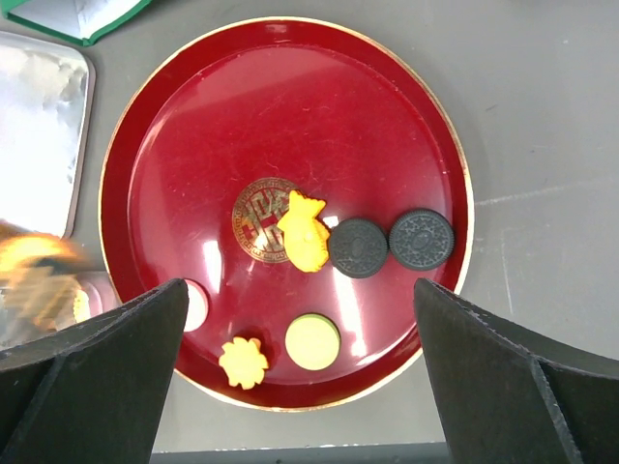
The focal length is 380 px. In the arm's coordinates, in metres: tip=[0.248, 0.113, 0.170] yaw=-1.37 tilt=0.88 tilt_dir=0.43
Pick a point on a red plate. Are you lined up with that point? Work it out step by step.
Red plate: pixel (272, 105)
Where the gripper would land if lowered straight down: (351, 257)
Offset right in the image: about -0.065 m
Offset up in the image: about 0.120 m
Image right, in the arm's axes = (cos(yaw), sin(yaw)) = (cos(-1.37), sin(-1.37)) = (0.199, -0.980)
Image up, in the arm's axes = (-sin(yaw), cos(yaw)) = (0.980, 0.199)
Move = offset right * image right + offset up * image up = -0.065 * (0.199, -0.980) + 0.120 * (0.980, 0.199) = (0.105, 0.088) m
Goal = tip + move = (0.248, 0.113) + (0.105, 0.088) = (0.353, 0.201) m
Length of the move = sqrt(0.105^2 + 0.088^2) = 0.137 m
Lined up (within 0.02 m)? 0.137 >= 0.02, so no
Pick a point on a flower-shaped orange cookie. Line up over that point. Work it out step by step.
Flower-shaped orange cookie: pixel (244, 362)
Where the gripper would land if lowered straight down: (351, 257)
Offset right in the image: about -0.090 m
Offset up in the image: about -0.090 m
Image right, in the arm's axes = (cos(yaw), sin(yaw)) = (cos(-1.37), sin(-1.37)) = (0.199, -0.980)
Image up, in the arm's axes = (-sin(yaw), cos(yaw)) = (0.980, 0.199)
Move = offset right * image right + offset up * image up = -0.090 * (0.199, -0.980) + (-0.090) * (0.980, 0.199) = (-0.106, 0.070) m
Goal = tip + move = (0.248, 0.113) + (-0.106, 0.070) = (0.142, 0.183) m
Length of the move = sqrt((-0.106)^2 + 0.070^2) = 0.127 m
Already lined up (within 0.02 m)? 0.127 >= 0.02, so no
